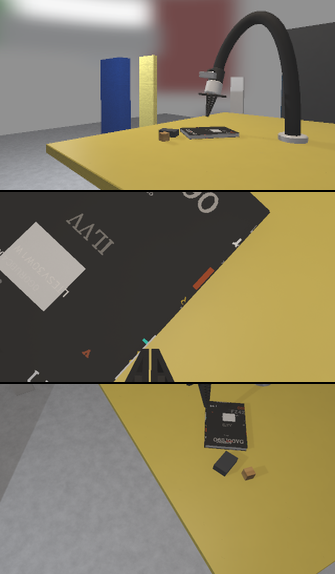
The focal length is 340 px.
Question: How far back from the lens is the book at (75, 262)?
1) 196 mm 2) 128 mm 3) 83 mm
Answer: 1

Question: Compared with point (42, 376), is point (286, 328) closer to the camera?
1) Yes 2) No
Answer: 2

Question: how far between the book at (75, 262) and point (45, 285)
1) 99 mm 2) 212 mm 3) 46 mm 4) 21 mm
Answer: 4

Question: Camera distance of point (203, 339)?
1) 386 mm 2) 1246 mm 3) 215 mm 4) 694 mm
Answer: 3

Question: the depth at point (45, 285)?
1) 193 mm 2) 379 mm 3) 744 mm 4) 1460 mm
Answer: 1

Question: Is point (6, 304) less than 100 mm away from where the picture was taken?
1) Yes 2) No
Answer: 2

